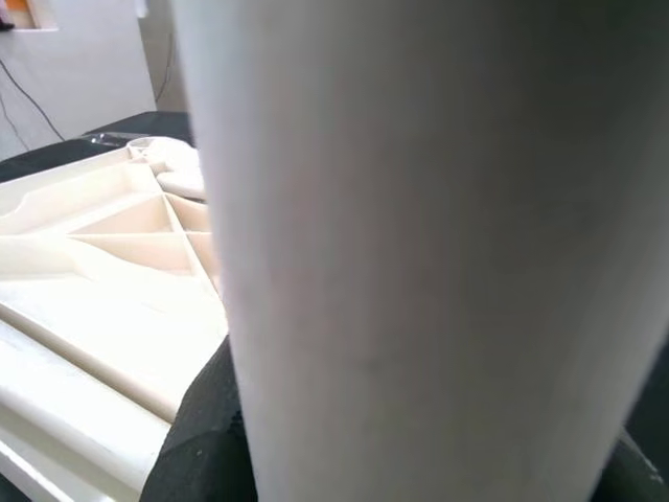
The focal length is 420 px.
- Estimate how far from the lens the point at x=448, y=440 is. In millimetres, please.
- Close to 61 mm.
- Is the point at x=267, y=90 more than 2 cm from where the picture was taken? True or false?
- True.
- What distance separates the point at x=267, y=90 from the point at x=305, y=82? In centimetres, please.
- About 0.5 cm, straight-line.
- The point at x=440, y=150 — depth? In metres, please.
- It's 0.044 m away.
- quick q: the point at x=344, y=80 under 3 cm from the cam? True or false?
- False.
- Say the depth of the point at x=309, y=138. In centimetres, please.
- I'd say 4.7 cm.
